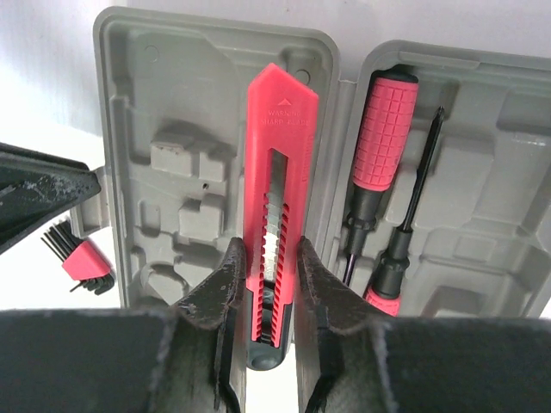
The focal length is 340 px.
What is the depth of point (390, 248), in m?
0.189
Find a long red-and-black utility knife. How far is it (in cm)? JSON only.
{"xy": [281, 105], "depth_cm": 10.5}
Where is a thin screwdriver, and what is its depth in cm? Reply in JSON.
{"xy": [383, 292], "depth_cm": 19.4}
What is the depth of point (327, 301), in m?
0.080
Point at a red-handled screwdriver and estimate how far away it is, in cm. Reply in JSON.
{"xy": [391, 103], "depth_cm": 15.1}
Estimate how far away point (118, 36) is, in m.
0.172
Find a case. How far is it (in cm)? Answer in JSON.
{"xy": [176, 72], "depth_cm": 18.2}
